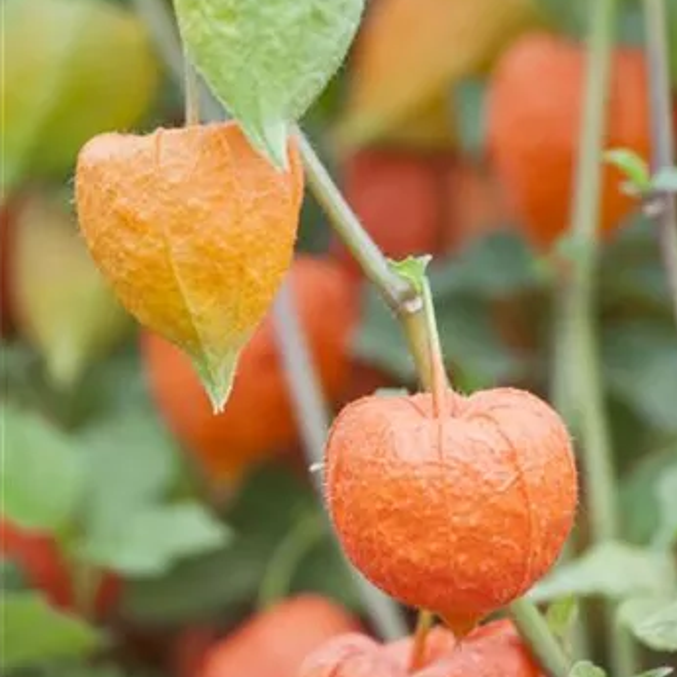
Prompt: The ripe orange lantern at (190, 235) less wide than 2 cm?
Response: No

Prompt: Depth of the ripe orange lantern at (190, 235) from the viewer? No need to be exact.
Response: Approx. 61 cm

